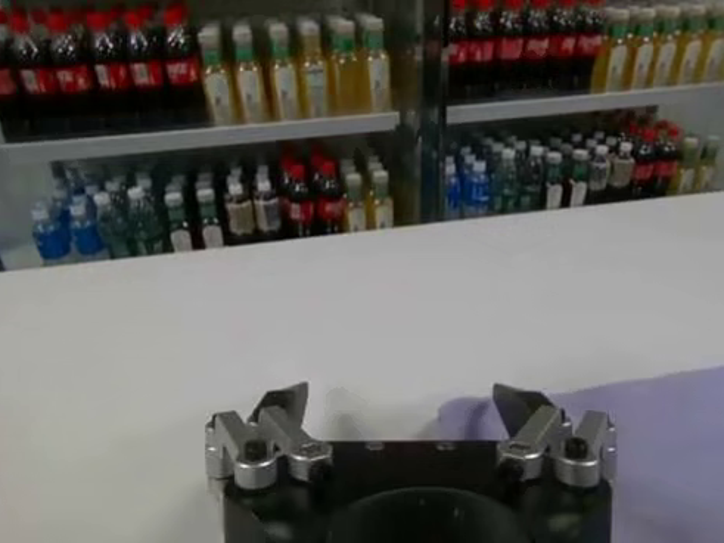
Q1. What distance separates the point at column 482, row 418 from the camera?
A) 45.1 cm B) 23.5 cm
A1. B

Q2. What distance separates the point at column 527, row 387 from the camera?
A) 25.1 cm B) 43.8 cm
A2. A

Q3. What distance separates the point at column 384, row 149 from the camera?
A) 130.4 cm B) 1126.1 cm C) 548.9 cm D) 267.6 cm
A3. A

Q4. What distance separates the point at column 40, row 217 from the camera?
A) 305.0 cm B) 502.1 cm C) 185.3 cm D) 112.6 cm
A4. D

